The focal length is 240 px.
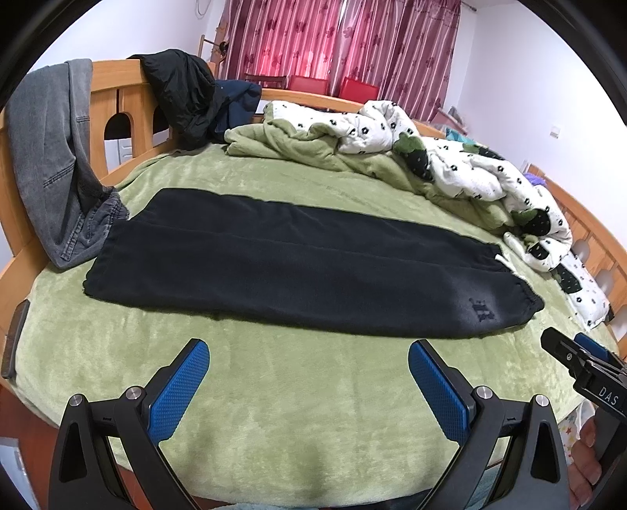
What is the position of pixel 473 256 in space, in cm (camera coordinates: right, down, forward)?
(42.4, -4.2, 51.8)

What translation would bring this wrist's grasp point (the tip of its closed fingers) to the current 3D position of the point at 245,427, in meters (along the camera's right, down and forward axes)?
(-0.063, 0.117, 0.065)

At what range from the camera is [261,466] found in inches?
6.65

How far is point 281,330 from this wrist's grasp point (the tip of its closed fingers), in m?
0.17

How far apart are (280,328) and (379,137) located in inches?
29.13

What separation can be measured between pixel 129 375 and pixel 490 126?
2605 millimetres

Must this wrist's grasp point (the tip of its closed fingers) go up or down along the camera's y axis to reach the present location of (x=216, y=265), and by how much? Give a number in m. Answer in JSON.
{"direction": "up", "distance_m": 0.046}

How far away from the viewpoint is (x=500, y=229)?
2.357 ft

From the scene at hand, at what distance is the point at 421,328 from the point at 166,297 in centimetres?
36.1

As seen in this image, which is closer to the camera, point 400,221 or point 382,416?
point 382,416

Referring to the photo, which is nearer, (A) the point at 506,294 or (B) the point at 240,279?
(B) the point at 240,279

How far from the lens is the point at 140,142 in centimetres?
54.9

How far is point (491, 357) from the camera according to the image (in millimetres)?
308

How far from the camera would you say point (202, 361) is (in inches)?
4.06

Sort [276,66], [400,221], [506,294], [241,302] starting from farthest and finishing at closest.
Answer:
[276,66] → [400,221] → [506,294] → [241,302]

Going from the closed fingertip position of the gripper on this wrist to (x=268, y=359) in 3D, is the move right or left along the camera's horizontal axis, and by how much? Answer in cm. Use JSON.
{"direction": "left", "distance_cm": 4.7}

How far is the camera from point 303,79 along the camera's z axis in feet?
5.57

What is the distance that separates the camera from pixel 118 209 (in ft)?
1.31

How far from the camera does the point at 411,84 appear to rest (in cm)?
173.6

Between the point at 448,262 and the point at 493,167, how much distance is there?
1.653 feet

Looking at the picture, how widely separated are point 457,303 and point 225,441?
39.8cm

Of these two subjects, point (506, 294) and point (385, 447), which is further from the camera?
point (506, 294)

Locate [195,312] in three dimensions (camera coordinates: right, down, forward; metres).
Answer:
(-0.148, 0.052, 0.284)

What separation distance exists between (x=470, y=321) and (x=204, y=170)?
2.561 ft

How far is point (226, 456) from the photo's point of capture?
0.17 m

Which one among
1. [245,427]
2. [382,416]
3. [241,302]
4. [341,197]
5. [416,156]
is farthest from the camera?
[416,156]

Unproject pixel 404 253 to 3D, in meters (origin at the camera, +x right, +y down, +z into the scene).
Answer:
(0.198, -0.040, 0.476)
